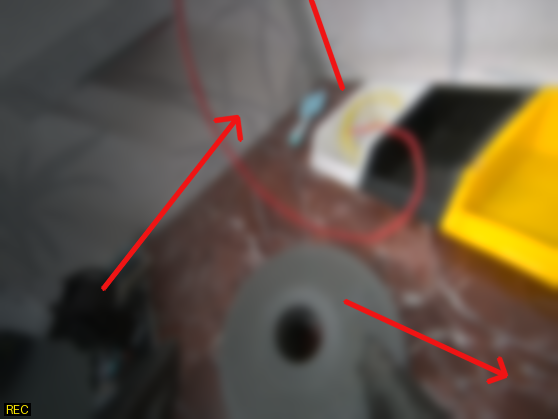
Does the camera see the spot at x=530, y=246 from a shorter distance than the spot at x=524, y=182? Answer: yes
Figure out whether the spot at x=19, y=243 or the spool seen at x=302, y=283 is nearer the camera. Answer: the spool seen at x=302, y=283
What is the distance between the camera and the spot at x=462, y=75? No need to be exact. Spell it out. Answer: forty-nine centimetres
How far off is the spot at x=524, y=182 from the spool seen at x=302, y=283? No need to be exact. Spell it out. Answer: thirty centimetres
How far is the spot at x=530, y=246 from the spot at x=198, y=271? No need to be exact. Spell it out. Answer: forty-eight centimetres
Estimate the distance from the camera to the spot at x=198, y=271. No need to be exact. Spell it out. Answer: forty-seven centimetres
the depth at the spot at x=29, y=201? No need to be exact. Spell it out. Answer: fifty-two centimetres
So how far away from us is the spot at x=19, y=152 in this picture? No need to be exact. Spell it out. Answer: forty-eight centimetres
